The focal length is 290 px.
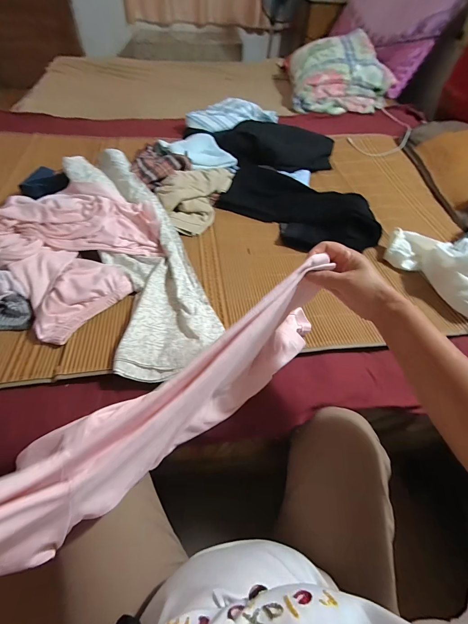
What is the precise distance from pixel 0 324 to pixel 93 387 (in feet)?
0.77

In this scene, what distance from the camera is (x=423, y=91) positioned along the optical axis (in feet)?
4.61

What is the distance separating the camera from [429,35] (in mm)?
1255

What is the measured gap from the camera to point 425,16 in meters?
1.29

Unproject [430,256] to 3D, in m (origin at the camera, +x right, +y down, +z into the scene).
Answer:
(0.459, -0.128, 0.664)

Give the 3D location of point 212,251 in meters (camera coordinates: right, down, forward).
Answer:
(-0.054, -0.152, 0.722)

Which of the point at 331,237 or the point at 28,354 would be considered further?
the point at 331,237

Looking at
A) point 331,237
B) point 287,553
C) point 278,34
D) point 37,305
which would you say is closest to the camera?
point 287,553

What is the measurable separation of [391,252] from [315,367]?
1.283ft

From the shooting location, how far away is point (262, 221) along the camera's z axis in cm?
83.1

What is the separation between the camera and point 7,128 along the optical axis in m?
1.08

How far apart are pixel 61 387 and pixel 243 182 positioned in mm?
740

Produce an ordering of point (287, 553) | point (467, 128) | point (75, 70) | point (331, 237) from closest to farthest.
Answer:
point (287, 553) < point (331, 237) < point (467, 128) < point (75, 70)

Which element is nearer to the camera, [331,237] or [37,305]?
[37,305]

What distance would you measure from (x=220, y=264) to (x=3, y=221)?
47.7 cm

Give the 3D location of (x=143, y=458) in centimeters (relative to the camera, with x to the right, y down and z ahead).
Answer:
(-11.4, 18.5, 35.9)

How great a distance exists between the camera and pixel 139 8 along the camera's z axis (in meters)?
2.00

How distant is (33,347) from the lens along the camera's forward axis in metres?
0.52

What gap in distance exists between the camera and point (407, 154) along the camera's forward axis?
3.588 ft

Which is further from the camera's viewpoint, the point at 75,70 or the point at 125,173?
the point at 75,70

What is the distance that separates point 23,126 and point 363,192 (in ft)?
4.29

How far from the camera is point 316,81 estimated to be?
4.086 feet

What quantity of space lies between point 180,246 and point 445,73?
1.57m
